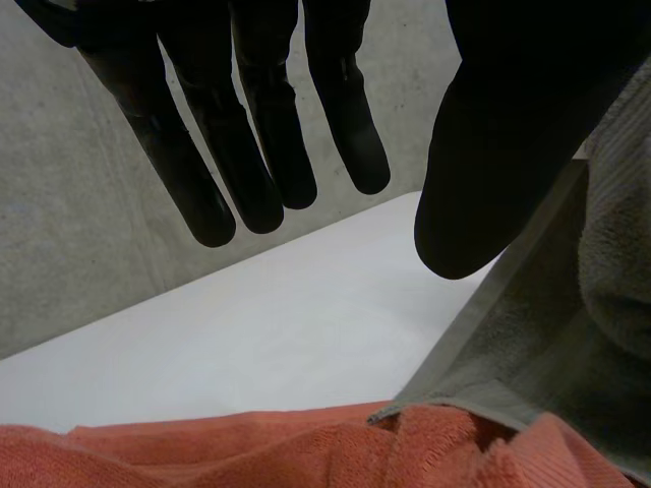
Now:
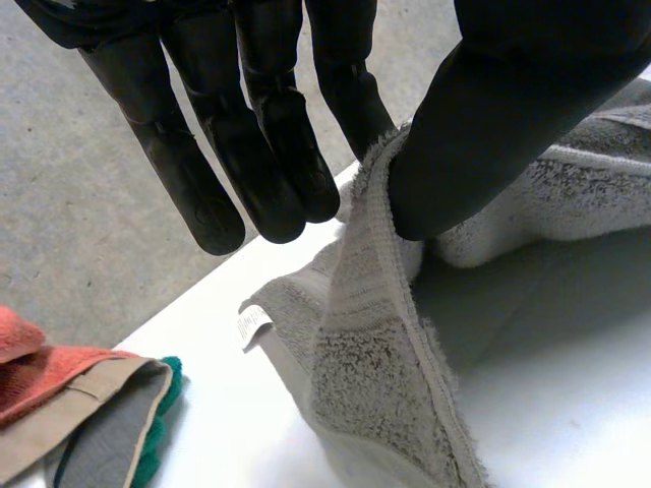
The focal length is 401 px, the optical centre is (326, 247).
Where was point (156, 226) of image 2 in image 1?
[84, 244]
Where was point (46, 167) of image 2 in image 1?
out of view
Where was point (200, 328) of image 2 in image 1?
[94, 383]
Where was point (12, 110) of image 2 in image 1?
out of view
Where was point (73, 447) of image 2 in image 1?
out of view
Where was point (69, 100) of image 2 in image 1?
[32, 88]
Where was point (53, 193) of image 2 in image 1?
out of view
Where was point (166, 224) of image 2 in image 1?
[97, 244]
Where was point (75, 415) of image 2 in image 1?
out of view
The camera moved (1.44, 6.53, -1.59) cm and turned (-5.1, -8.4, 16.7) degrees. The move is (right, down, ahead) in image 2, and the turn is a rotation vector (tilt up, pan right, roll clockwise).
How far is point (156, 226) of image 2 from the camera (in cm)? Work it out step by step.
Same point in image 1: (84, 244)
Lens distortion: small
With the camera's turn undone = (84, 244) rotated by (5.1, 8.4, -16.7) degrees = (161, 267)
Shift in y = 267 - 226 = 41 px
Pixels from centre = 267 - 247 = 20 px
Depth = (focal length · move down - pixels from centre · move ahead) / shift = (401 · 6.53 - 20 · (-1.59)) / 41 = (2618.53 - (-31.8)) / 41 = 2650.33 / 41 = 64.6 cm
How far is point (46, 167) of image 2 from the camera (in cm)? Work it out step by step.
Same point in image 1: out of view, so can't triangulate
Depth by eye ≈ 55.2 cm
